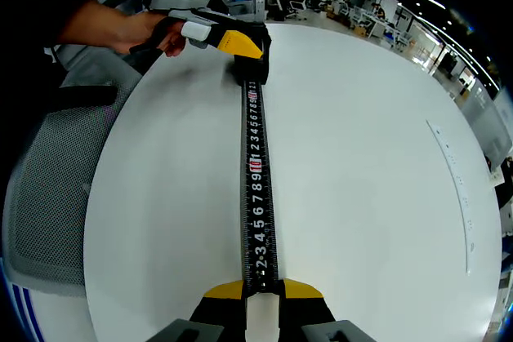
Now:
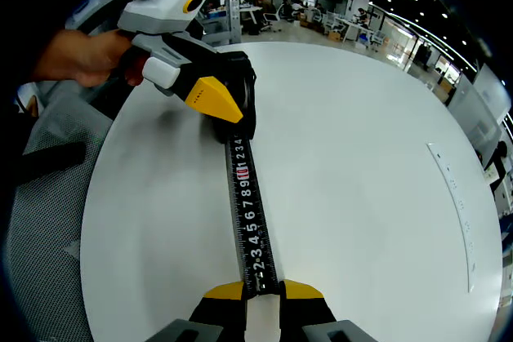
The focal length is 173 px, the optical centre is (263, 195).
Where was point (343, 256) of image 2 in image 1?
[332, 174]
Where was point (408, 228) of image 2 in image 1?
[399, 173]
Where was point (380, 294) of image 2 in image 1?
[370, 222]
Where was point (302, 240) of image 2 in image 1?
[296, 153]
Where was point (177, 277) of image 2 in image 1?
[183, 175]
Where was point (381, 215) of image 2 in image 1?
[371, 152]
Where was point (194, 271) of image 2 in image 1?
[198, 169]
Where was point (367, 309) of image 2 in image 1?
[356, 234]
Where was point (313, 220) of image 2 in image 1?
[307, 141]
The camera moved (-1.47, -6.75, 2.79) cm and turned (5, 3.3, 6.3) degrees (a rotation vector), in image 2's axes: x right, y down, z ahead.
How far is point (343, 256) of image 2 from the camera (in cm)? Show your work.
Match in image 1: (332, 174)
Lens distortion: too large to triangulate
Estimated depth ≈ 13.5 cm
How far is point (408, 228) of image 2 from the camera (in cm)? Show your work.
Match in image 1: (399, 173)
Lens distortion: too large to triangulate
Estimated depth ≈ 14.4 cm
